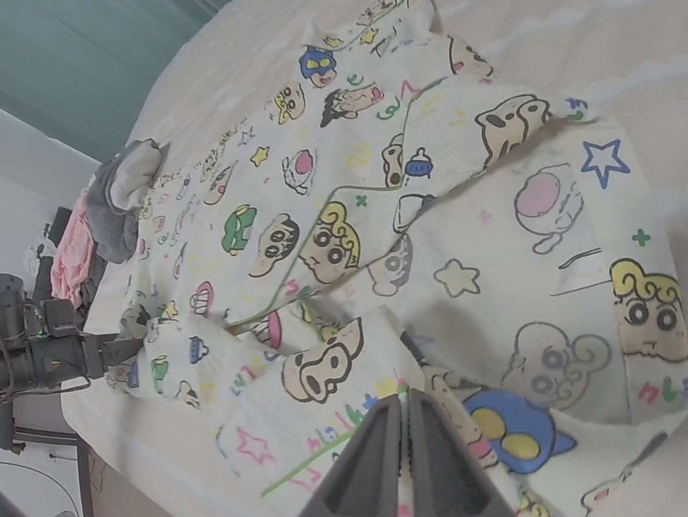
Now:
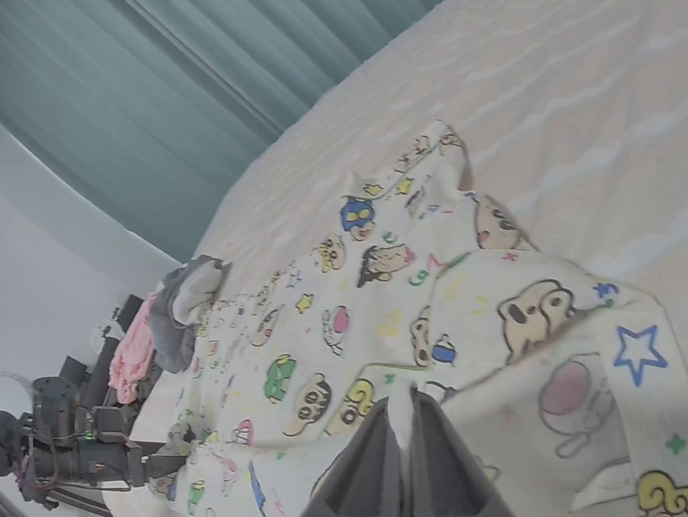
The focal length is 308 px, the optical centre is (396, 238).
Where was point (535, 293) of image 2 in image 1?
[512, 104]
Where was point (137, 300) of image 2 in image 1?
[68, 211]
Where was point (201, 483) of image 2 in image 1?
[164, 358]
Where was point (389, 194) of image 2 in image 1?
[351, 45]
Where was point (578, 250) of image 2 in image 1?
[546, 85]
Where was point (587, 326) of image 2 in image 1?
[556, 143]
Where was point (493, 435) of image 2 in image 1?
[472, 237]
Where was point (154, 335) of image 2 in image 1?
[93, 228]
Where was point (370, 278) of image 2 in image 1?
[335, 116]
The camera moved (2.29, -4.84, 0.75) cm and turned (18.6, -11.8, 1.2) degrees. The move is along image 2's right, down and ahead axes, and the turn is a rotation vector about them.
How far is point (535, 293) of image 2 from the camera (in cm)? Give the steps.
Match in image 1: (512, 104)
Lens distortion: too large to triangulate
Estimated depth ≈ 13.7 cm
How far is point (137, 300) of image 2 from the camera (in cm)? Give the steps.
Match in image 1: (68, 211)
Lens distortion: too large to triangulate
Estimated depth ≈ 192.5 cm
